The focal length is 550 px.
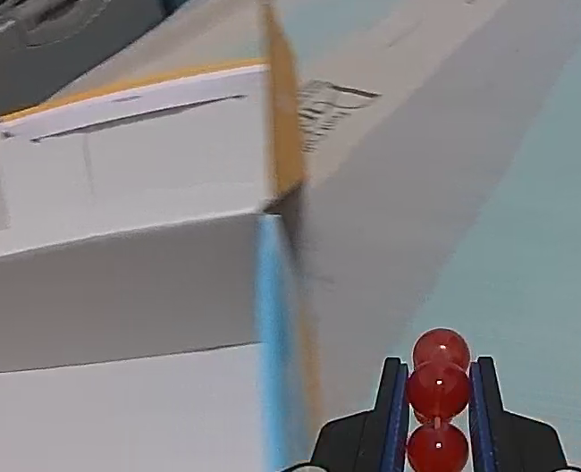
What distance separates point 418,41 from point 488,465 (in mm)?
724

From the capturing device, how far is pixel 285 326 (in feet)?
0.916

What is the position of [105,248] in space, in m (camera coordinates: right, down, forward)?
(-0.113, 0.007, 0.322)

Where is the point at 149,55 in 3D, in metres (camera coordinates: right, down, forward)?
(-0.236, -0.279, 0.829)

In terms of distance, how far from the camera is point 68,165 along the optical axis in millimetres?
546

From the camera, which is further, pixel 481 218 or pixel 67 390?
pixel 481 218

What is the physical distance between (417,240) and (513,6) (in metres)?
0.535

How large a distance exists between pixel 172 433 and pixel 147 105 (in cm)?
31.6

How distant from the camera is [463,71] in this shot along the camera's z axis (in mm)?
635

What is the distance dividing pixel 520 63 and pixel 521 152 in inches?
7.84

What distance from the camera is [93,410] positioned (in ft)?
1.236

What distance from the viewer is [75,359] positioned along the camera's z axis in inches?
15.81

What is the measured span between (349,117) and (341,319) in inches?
11.13

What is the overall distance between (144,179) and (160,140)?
4.1 cm

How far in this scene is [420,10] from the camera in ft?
2.585

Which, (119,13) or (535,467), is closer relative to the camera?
(535,467)

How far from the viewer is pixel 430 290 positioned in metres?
0.393

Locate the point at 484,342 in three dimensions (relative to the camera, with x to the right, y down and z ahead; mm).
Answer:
(128, 73, 349)

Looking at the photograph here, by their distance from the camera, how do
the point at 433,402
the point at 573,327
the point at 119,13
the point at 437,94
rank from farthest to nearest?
the point at 119,13
the point at 437,94
the point at 573,327
the point at 433,402

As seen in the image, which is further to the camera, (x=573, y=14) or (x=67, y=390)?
(x=573, y=14)

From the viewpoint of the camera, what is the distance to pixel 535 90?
0.578 meters

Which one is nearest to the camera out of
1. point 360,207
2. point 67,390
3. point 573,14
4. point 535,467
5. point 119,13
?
point 535,467

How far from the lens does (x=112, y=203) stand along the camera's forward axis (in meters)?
0.548
